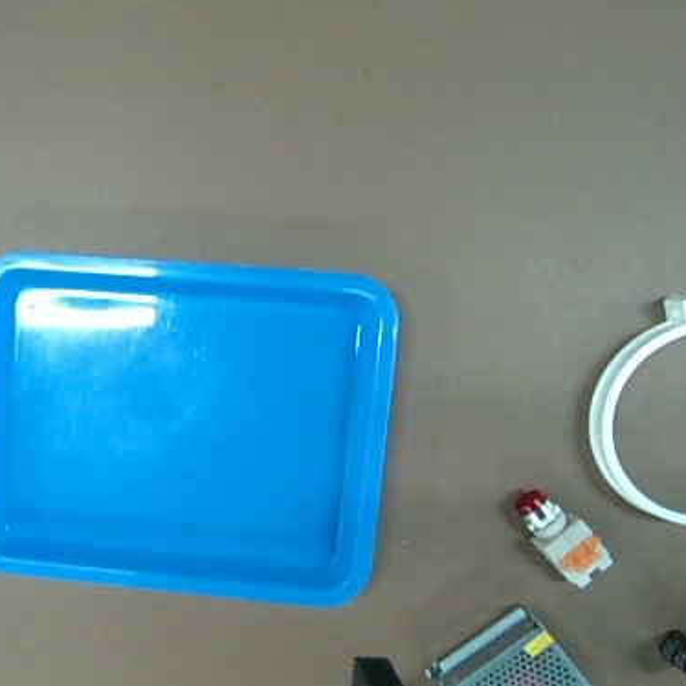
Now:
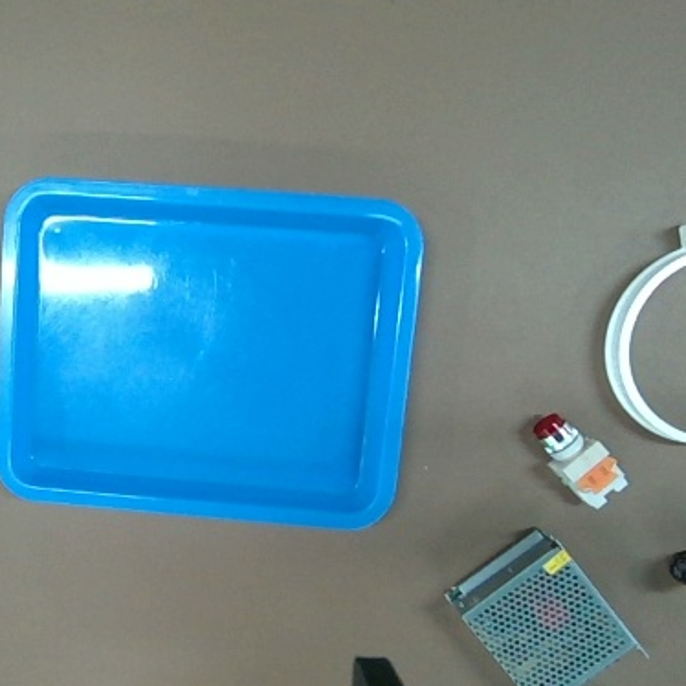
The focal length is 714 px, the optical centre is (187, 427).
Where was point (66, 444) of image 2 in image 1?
[40, 514]
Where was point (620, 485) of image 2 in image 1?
[605, 564]
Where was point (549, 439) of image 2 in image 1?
[531, 516]
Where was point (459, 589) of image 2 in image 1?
[440, 666]
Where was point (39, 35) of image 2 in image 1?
[14, 108]
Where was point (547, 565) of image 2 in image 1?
[528, 647]
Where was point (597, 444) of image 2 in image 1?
[579, 523]
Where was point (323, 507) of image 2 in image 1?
[298, 583]
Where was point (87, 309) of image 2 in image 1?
[60, 379]
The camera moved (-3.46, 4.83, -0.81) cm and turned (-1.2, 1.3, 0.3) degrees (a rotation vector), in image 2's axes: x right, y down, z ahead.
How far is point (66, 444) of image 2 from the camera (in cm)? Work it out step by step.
In image 1: (40, 514)
Lens distortion: small
Without the rotation = (40, 514) rotated by (1.2, -1.3, -0.3) degrees = (24, 500)
Disparity in y = 500 − 444 = 56 px
Pixels from centre = 500 − 427 = 73 px
Depth = (focal length × move down − pixels from centre × move ahead) ÷ disparity = (714 × 4.83 − 73 × (-0.81)) ÷ 56 = (3448.62 − (-59.13)) ÷ 56 = 3507.75 ÷ 56 = 62.6 cm
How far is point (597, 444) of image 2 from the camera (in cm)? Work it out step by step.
In image 1: (579, 523)
Lens distortion: small
Without the rotation = (579, 523) rotated by (1.2, -1.3, -0.3) degrees = (558, 505)
Disparity in y = 505 − 444 = 61 px
Pixels from centre = 505 − 427 = 78 px
Depth = (focal length × move down − pixels from centre × move ahead) ÷ disparity = (714 × 4.83 − 78 × (-0.81)) ÷ 61 = (3448.62 − (-63.18)) ÷ 61 = 3511.8 ÷ 61 = 57.6 cm
